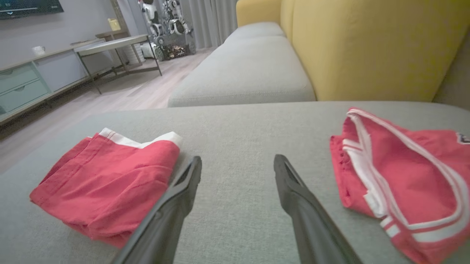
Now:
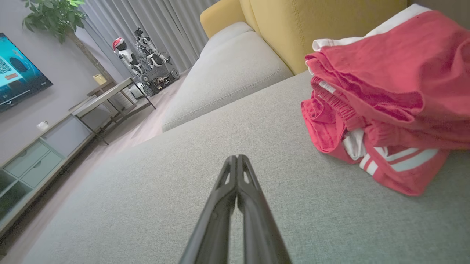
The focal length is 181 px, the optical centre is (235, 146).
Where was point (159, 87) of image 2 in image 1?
[172, 55]
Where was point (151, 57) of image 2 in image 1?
[174, 22]
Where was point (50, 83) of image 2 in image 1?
[61, 10]
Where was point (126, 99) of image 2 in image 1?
[133, 54]
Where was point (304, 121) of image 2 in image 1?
[330, 156]
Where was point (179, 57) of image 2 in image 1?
[202, 33]
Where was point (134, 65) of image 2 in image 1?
[154, 23]
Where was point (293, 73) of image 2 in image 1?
[316, 96]
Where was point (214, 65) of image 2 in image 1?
[240, 57]
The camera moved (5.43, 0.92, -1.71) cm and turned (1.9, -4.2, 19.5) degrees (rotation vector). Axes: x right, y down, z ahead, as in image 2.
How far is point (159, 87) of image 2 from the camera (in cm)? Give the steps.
Match in image 1: (172, 55)
Lens distortion: small
Corrected for the turn = (172, 55) rotated by (-1.9, 4.2, -19.5) degrees = (163, 87)
Parallax in x = 163 - 159 = 4 px, too small to triangulate
Depth by eye: about 319.9 cm
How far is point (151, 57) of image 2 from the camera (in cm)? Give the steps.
Match in image 1: (174, 22)
Lens distortion: small
Corrected for the turn = (174, 22) rotated by (-1.9, 4.2, -19.5) degrees = (154, 58)
Parallax in x = 154 - 151 = 3 px, too small to triangulate
Depth by eye: about 312.3 cm
